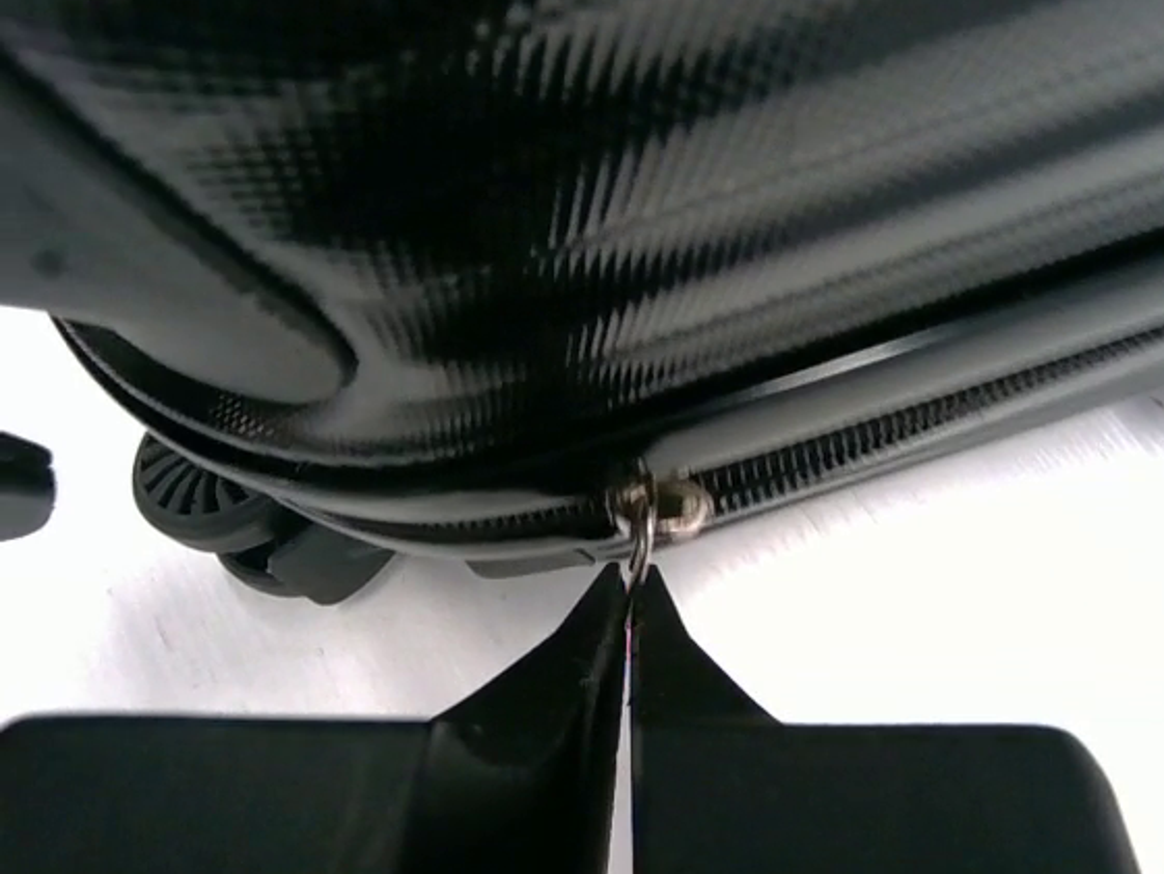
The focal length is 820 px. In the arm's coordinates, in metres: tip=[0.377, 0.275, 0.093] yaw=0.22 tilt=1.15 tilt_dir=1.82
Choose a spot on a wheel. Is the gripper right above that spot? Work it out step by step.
Wheel: at (204, 511)
Going straight down, the gripper lands at: (630, 584)
Error right in the image: about -0.103 m
Error up in the image: about 0.021 m
Image right, in the arm's axes = (cos(yaw), sin(yaw)) = (cos(0.22), sin(0.22)) = (0.976, 0.218)
Image up, in the arm's axes = (-sin(yaw), cos(yaw)) = (-0.218, 0.976)
Move = error right * image right + error up * image up = -0.103 * (0.976, 0.218) + 0.021 * (-0.218, 0.976) = (-0.105, -0.002) m
Goal = tip + move = (0.377, 0.275) + (-0.105, -0.002) = (0.272, 0.273) m
Distance to move = sqrt((-0.105)^2 + (-0.002)^2) = 0.105 m
Lined up (within 0.02 m)? 0.105 >= 0.02, so no
